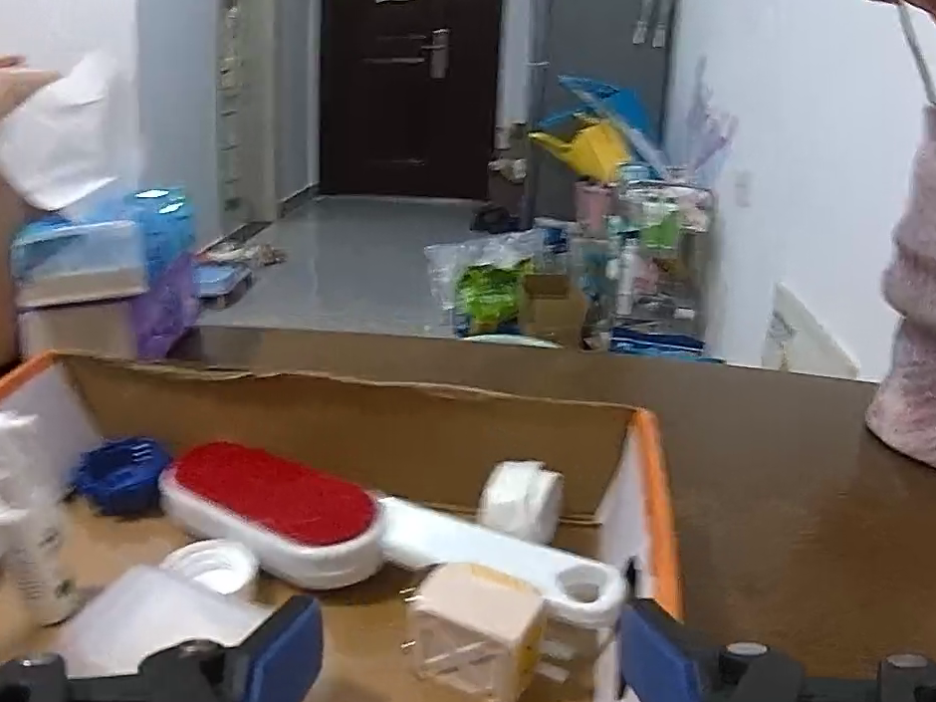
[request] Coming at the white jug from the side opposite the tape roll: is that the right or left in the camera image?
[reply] Left.
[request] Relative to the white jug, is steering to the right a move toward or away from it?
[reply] Away from.
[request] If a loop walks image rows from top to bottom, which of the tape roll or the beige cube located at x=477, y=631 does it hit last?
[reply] The beige cube.
